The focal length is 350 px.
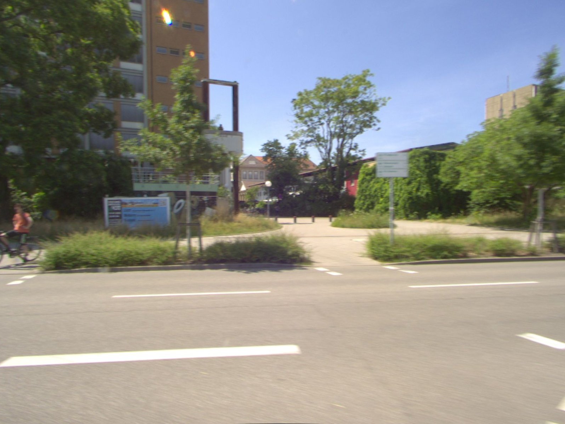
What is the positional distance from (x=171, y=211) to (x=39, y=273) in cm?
1094

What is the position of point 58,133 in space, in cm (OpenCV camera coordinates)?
(-1203, -407, 1850)

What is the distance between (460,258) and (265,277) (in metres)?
6.79

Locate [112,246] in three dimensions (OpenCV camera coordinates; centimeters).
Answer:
(-506, 99, 1024)

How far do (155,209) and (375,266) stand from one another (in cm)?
1318

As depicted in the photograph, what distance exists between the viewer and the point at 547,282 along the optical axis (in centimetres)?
780

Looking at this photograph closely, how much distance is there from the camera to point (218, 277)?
8520 mm

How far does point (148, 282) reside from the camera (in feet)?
25.9

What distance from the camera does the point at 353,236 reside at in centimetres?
1769

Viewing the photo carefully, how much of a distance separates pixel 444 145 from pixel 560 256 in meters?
44.4

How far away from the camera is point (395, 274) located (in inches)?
357

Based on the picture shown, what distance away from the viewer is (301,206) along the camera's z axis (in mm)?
44539

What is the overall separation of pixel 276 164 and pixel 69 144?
33.5m

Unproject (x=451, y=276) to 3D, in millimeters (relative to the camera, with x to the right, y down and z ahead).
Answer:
(4238, 1552, 8759)

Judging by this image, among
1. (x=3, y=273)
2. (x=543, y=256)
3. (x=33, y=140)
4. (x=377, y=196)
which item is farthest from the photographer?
(x=377, y=196)

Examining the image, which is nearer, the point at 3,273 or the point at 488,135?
the point at 3,273

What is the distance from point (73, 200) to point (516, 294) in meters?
26.6

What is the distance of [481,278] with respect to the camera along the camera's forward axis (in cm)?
840

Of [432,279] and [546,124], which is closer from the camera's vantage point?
[432,279]

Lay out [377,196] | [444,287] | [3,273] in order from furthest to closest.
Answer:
1. [377,196]
2. [3,273]
3. [444,287]

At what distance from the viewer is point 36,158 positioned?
1877cm

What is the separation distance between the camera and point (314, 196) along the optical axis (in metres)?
43.9

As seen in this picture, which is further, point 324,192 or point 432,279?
point 324,192
